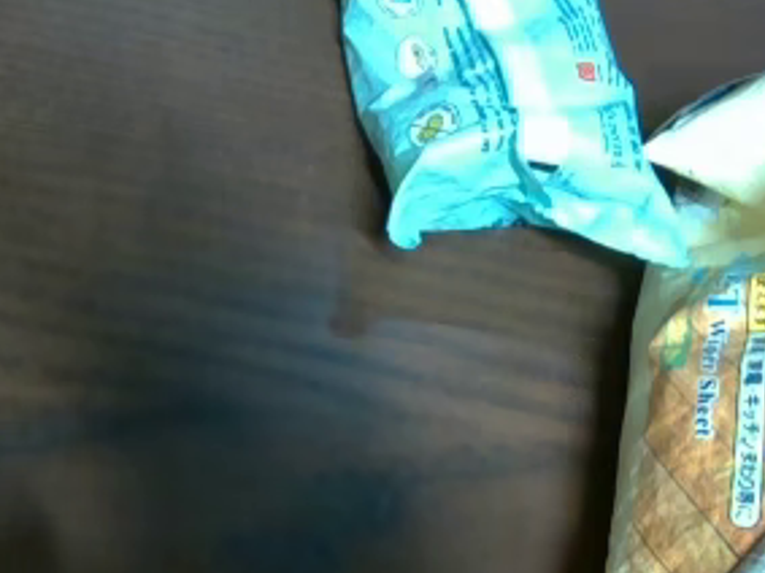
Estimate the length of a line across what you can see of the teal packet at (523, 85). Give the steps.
True size ≈ 6.4 cm
Opposite edges: (364, 127), (615, 61)
Size in pixels = sqrt((615 - 364)^2 + (127 - 61)^2) = 260 px
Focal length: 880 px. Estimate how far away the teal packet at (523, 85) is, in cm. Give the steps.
Depth = focal length * true size / size in pixels = 880 * 6.4 / 260 = 21.7 cm
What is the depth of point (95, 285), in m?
0.20
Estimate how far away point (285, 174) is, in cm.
22.7
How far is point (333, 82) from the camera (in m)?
0.24
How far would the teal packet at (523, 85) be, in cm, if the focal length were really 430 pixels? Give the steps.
Depth = focal length * true size / size in pixels = 430 * 6.4 / 260 = 10.6 cm
